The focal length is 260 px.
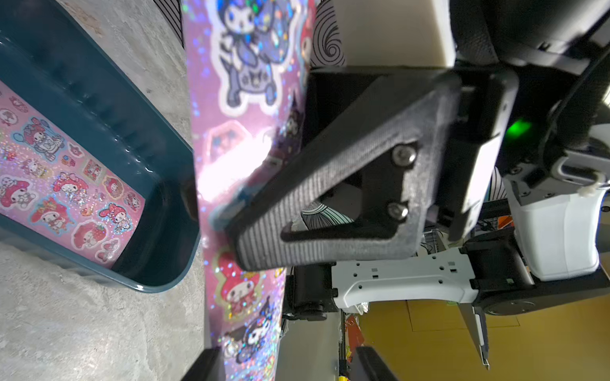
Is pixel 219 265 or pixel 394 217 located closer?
pixel 219 265

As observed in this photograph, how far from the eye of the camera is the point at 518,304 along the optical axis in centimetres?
34.4

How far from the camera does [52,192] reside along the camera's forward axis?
0.213m

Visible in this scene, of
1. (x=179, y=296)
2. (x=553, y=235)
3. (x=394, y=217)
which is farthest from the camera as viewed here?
(x=179, y=296)

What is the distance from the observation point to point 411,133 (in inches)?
3.76

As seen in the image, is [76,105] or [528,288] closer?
[76,105]

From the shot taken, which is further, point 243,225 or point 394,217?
point 394,217

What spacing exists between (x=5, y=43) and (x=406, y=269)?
1.623ft

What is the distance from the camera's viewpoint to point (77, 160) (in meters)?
0.238

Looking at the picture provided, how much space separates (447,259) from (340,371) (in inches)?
21.67

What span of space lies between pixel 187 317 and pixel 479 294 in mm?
387

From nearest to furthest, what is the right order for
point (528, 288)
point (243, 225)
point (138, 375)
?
1. point (243, 225)
2. point (138, 375)
3. point (528, 288)

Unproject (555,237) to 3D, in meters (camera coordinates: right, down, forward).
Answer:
(0.246, 0.044, 0.274)

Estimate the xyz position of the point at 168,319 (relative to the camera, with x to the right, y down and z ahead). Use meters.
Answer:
(-0.163, 0.144, 0.297)

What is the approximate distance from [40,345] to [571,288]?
0.530m

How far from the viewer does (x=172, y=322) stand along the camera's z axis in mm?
300

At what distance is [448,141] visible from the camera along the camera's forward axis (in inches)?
4.30

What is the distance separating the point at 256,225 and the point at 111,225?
0.815 ft

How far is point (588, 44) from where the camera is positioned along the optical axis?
0.138m

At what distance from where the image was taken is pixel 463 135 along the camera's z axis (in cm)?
11.3

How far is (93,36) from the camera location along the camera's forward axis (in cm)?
29.8

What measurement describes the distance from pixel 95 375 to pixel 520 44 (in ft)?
1.234

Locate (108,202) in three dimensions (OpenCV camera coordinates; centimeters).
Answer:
(-19.8, 1.2, 25.2)
